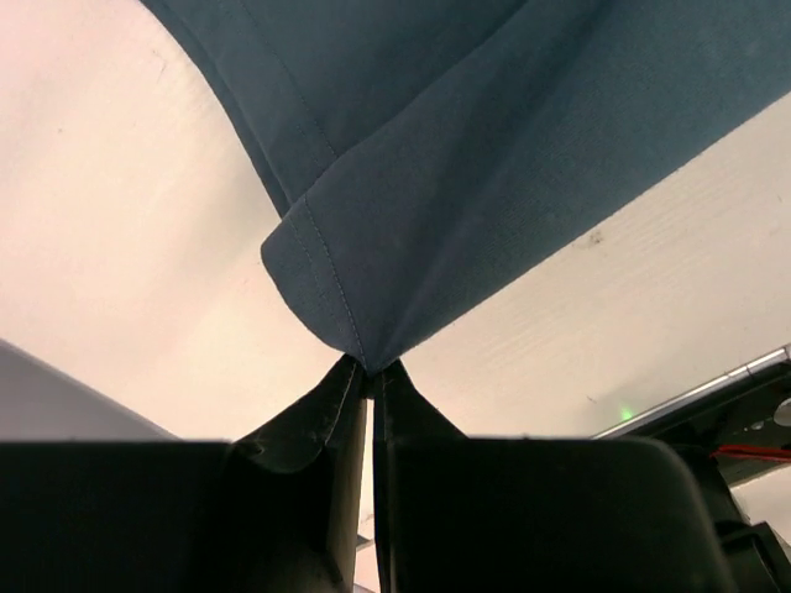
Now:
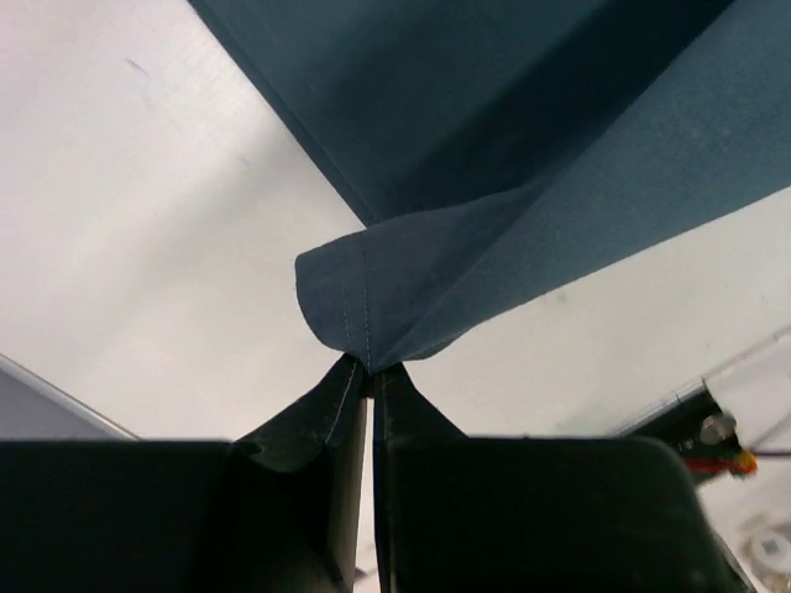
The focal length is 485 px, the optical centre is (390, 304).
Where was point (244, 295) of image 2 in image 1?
[187, 238]
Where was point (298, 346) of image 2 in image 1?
[262, 300]
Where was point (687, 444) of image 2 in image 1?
[756, 424]
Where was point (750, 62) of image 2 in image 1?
out of view
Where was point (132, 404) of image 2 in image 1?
[86, 362]
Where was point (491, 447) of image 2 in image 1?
on the gripper
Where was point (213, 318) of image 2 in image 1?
[156, 265]
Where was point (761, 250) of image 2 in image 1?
out of view
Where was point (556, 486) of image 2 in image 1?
on the gripper
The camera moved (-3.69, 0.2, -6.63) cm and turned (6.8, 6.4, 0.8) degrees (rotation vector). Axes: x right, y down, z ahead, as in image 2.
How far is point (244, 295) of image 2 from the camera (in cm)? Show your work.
In image 1: (187, 238)
Lens distortion: small
Corrected for the turn = (187, 238) rotated by (-6.8, -6.4, -0.8) degrees = (122, 297)
Disparity in x = 122 - 244 = -122 px
Pixels from centre = 122 - 390 = -268 px
Depth = (focal length × move right - pixels from centre × move ahead) / disparity = (485 × (-3.69) - (-268) × (-6.63)) / (-122) = (-1789.65 - 1776.84) / (-122) = -3566.49 / (-122) = 29.2 cm
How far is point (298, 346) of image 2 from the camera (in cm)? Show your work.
In image 1: (262, 300)
Lens distortion: small
Corrected for the turn = (262, 300) rotated by (-6.8, -6.4, -0.8) degrees = (201, 361)
Disparity in x = 201 - 298 = -97 px
Pixels from centre = 201 - 390 = -189 px
Depth = (focal length × move right - pixels from centre × move ahead) / disparity = (485 × (-3.69) - (-189) × (-6.63)) / (-97) = (-1789.65 - 1253.07) / (-97) = -3042.72 / (-97) = 31.4 cm
